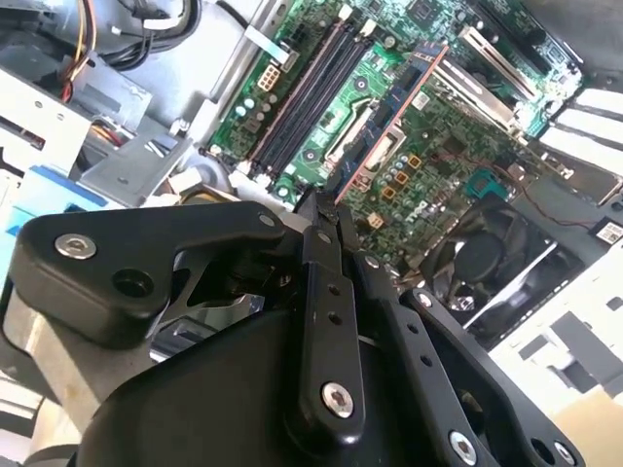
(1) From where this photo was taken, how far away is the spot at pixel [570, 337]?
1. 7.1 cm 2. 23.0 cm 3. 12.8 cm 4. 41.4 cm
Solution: 4. 41.4 cm
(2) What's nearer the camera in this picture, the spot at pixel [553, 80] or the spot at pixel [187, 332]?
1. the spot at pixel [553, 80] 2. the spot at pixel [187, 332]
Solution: 2. the spot at pixel [187, 332]
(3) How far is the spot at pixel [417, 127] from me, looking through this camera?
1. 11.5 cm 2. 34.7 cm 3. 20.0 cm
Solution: 2. 34.7 cm
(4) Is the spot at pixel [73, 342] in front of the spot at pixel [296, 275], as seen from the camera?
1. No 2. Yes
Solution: 2. Yes
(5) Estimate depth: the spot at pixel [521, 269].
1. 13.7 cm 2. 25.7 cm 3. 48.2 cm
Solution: 2. 25.7 cm
